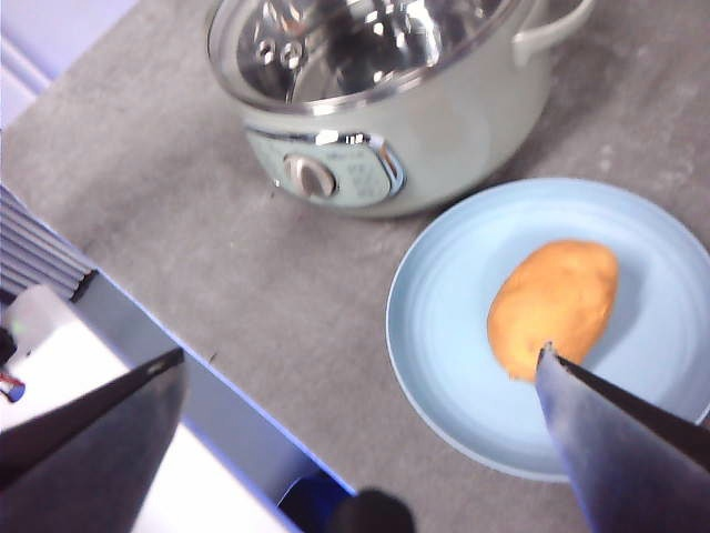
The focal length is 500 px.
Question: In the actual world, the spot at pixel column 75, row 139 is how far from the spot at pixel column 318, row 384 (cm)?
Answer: 47.9 cm

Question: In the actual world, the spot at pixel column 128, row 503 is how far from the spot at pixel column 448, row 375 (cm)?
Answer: 25.2 cm

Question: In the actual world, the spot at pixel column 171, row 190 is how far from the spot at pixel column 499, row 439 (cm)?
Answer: 39.7 cm

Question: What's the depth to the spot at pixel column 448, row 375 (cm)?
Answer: 33.1 cm

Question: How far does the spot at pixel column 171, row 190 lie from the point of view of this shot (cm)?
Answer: 51.7 cm

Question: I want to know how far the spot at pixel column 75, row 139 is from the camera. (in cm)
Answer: 62.1 cm

